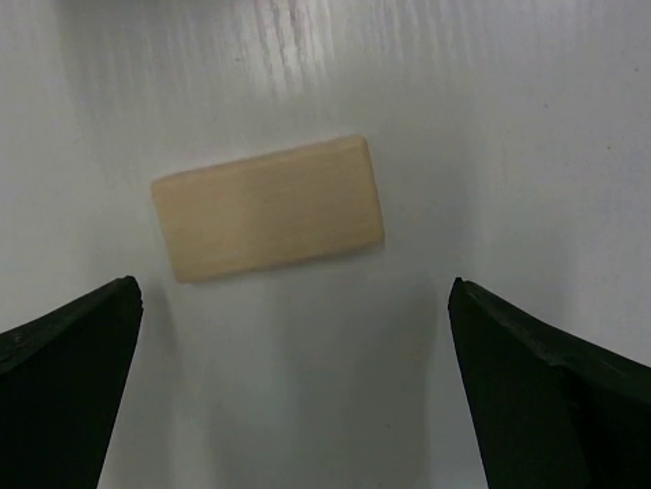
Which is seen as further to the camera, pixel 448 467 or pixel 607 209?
pixel 448 467

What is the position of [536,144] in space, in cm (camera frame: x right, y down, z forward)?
(6.0, -2.9, 15.4)

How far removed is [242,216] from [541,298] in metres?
0.094

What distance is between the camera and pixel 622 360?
93mm

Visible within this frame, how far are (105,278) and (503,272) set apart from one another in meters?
0.121

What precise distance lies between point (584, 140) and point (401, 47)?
5.9cm

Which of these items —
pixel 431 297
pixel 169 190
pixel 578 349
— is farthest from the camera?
pixel 431 297

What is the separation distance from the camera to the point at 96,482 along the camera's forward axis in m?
0.123

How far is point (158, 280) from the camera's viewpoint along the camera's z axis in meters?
0.164

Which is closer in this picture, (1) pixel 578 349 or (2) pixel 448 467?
(1) pixel 578 349

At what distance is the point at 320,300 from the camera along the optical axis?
0.542 ft

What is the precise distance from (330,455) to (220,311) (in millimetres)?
61

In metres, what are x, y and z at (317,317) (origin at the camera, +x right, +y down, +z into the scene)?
(-0.002, 0.023, 0.167)

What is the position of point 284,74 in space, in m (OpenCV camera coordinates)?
(-0.011, -0.048, 0.149)

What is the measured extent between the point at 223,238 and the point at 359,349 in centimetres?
5.6

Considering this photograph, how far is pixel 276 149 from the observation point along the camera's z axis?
6.07 inches

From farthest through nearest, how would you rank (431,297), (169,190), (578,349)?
(431,297) > (169,190) > (578,349)

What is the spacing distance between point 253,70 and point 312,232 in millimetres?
48

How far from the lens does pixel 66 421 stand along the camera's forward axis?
10.7 centimetres

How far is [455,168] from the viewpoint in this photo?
6.12 inches

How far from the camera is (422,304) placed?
16.6 cm

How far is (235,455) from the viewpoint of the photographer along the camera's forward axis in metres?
0.178

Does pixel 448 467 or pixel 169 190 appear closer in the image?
pixel 169 190
